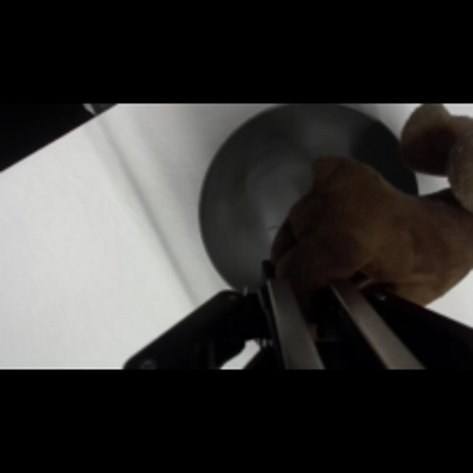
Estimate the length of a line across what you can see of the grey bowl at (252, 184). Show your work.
Physical span ≈ 16.5 cm
Edges: (200, 233), (385, 127)
Apparent span = √((385 − 200)² + (233 − 127)²) = 213 px
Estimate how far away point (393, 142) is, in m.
0.19
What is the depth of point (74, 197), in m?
0.27
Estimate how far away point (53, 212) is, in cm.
27.8
